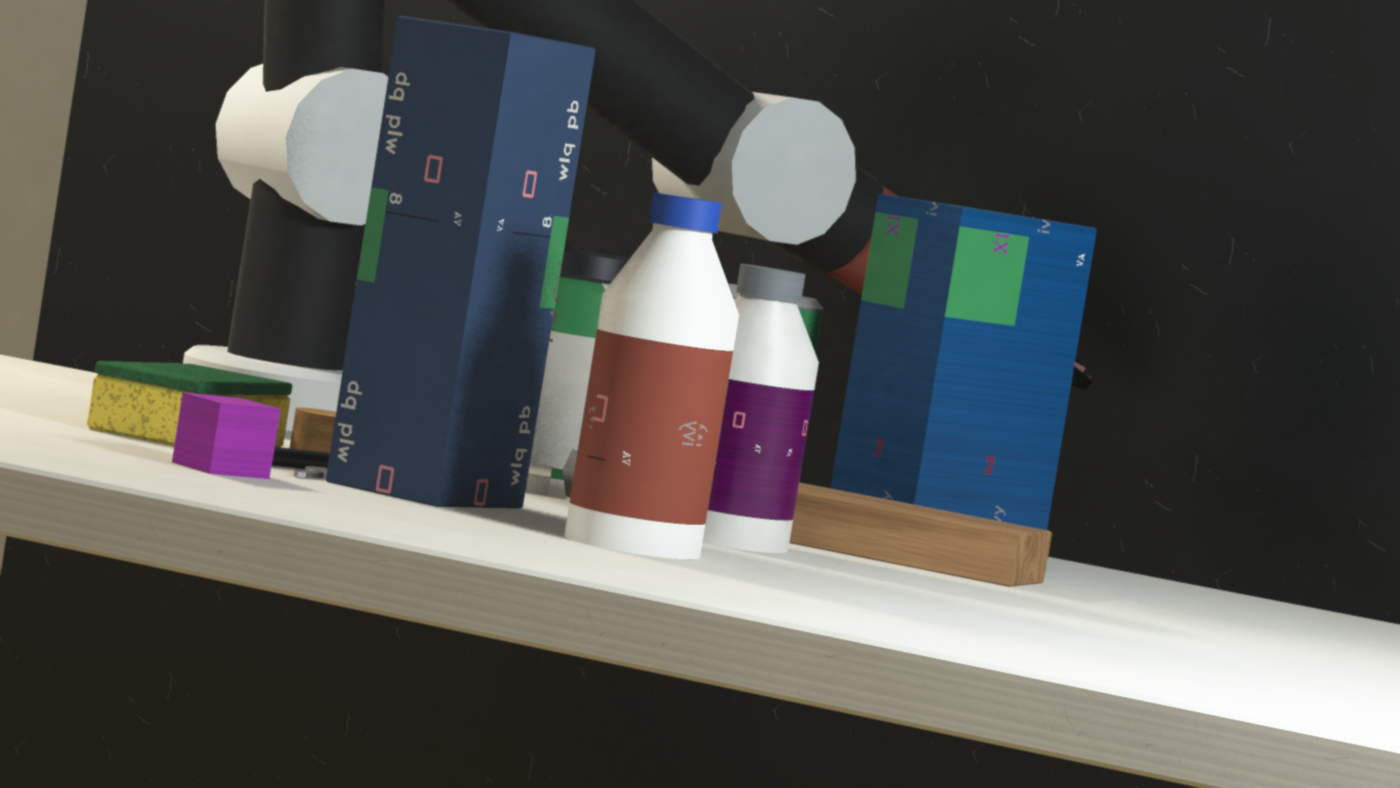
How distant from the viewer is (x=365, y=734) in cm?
260.8

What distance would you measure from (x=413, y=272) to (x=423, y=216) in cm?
2.5

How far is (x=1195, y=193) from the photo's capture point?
241.4 cm

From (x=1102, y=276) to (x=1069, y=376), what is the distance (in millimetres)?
415

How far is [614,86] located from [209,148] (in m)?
0.551

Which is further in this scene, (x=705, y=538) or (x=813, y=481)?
(x=813, y=481)

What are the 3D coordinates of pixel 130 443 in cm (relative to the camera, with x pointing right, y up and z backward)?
(-26.3, -2.3, -190.9)

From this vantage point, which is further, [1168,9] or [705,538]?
[1168,9]

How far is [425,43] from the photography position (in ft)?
6.077

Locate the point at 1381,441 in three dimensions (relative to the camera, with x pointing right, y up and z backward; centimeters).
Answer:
(39.1, -2.7, -237.4)

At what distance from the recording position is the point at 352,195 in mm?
2078

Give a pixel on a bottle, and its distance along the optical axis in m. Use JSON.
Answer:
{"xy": [656, 391], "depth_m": 1.770}

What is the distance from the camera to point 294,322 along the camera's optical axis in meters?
2.088

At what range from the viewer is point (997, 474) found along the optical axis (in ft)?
6.585

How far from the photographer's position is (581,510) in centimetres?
178.6

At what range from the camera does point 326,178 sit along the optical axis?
206.9cm

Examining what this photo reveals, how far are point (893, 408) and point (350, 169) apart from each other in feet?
1.000

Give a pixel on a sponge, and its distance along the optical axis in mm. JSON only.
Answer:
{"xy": [158, 397], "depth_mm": 1929}

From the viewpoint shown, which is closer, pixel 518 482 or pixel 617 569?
pixel 617 569
